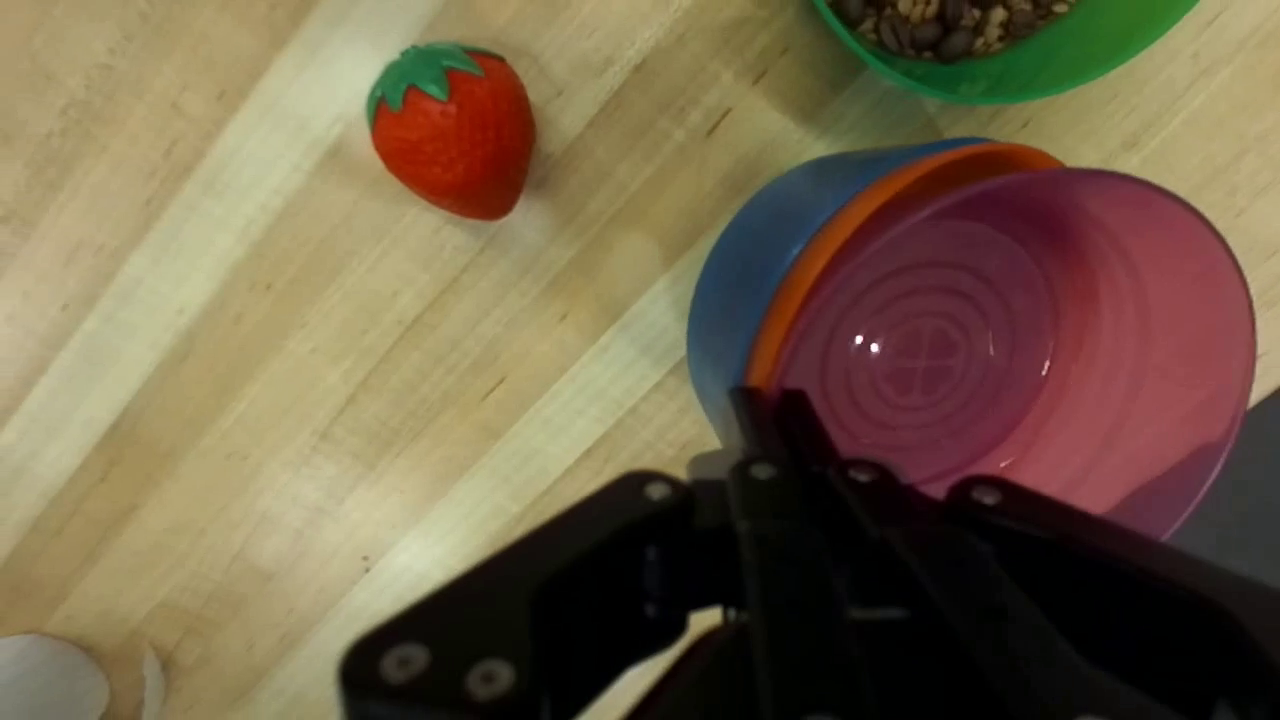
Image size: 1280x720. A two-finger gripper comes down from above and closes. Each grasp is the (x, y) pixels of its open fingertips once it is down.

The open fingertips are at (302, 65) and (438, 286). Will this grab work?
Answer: No

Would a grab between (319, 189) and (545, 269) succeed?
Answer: No

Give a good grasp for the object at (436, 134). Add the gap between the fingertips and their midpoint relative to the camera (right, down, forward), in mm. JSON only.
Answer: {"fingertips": [[398, 13], [525, 243]], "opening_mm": 73, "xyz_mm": [-52, -67, 219]}

